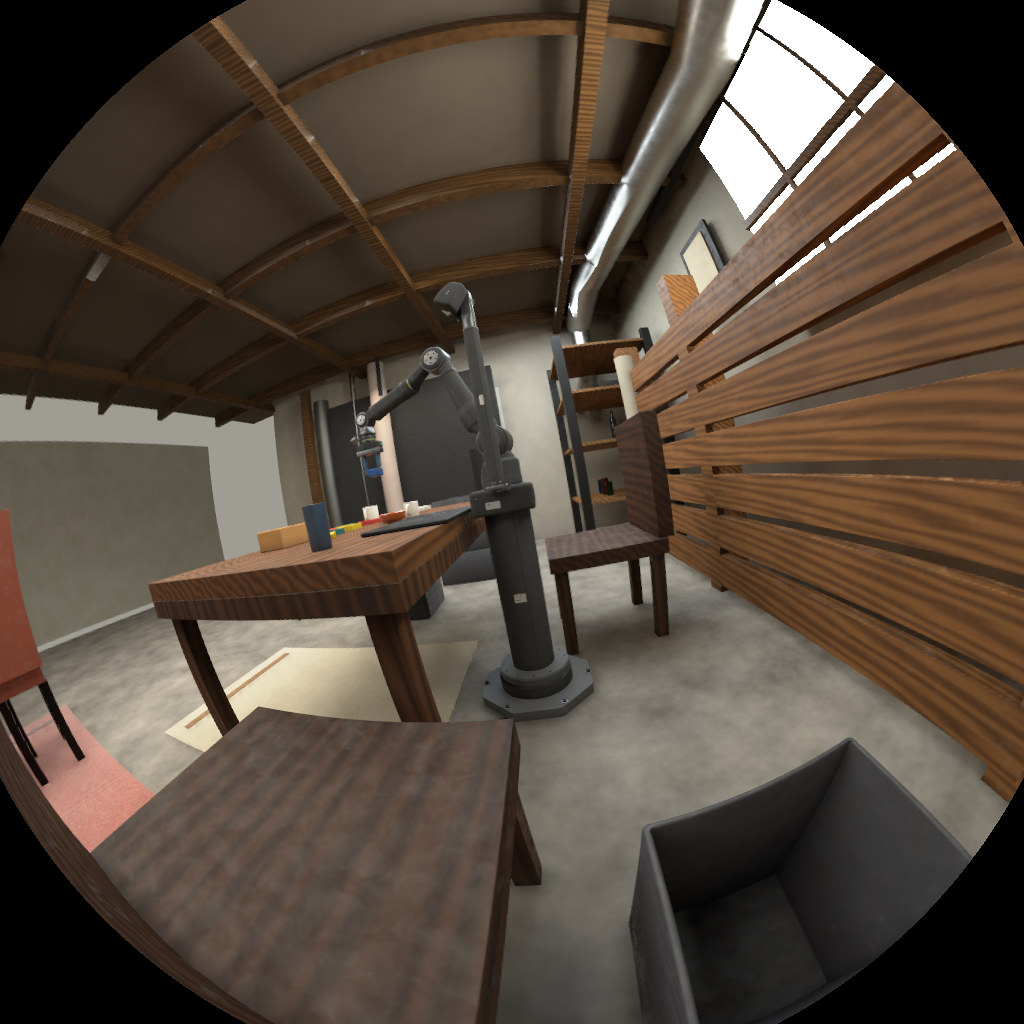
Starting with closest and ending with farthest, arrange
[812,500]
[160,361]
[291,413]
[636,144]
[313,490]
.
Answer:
[812,500]
[636,144]
[160,361]
[313,490]
[291,413]

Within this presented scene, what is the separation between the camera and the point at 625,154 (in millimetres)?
1510

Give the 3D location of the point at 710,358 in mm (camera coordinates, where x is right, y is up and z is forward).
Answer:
(1032, 798, 1482)

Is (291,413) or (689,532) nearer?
(689,532)

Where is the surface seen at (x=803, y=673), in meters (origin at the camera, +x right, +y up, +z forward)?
(1.094, -0.606, 0.878)

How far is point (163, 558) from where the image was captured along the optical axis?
14.966ft

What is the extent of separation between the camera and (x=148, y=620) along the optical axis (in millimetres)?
2857

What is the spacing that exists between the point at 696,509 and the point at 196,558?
9.100 m

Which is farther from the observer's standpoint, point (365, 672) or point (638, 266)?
point (638, 266)

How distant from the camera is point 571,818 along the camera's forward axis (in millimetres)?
644

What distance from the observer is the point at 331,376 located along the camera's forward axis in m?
4.553

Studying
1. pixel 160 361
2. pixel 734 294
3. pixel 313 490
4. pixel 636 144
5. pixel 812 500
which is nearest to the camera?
pixel 812 500

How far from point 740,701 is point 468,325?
5.234 ft

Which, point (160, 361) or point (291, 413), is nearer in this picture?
point (160, 361)

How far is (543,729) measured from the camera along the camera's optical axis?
1.057 metres

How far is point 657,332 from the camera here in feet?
10.542

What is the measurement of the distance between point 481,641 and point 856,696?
184.7 centimetres

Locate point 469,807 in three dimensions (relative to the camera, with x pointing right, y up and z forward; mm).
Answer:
(-50, -349, 304)

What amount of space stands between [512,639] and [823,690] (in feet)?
3.955

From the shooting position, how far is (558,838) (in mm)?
583

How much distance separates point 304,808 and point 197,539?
8.750 meters

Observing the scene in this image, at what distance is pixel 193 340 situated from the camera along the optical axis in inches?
95.56

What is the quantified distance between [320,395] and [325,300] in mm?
2461
